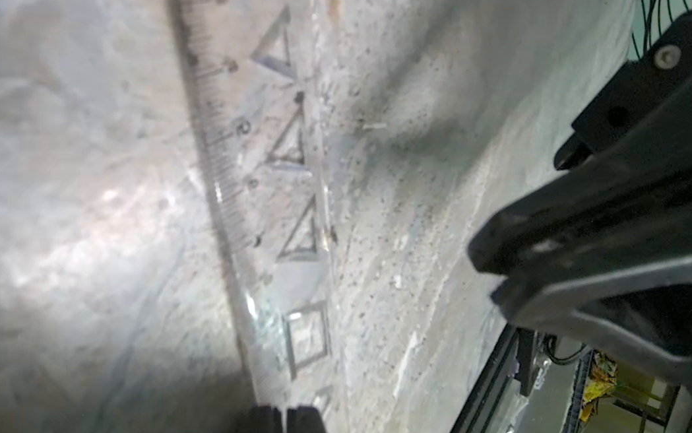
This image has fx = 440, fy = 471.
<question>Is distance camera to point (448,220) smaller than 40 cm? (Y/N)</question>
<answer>Y</answer>
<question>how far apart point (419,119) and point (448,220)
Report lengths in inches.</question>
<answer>I'd say 2.0 in.</answer>
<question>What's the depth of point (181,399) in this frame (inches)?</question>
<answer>It's about 3.1 in away.</answer>
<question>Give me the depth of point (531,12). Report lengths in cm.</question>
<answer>It's 20.0 cm away.</answer>
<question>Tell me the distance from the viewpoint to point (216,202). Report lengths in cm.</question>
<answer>Roughly 7.5 cm.</answer>
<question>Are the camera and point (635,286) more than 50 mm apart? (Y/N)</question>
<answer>Y</answer>
